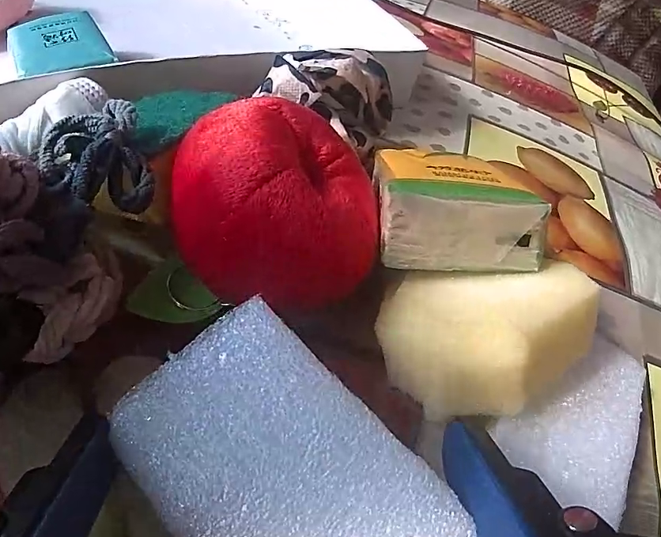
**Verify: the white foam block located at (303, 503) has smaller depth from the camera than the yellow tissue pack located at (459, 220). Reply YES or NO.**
YES.

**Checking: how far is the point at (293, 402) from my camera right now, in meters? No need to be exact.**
It's roughly 0.10 m from the lens.

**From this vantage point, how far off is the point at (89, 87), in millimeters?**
Its depth is about 163 mm.

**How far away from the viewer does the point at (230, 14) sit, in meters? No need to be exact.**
Roughly 0.33 m.

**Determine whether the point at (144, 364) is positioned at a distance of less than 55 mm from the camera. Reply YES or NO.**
NO.

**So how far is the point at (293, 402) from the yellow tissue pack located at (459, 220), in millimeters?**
Best guess: 70 mm.

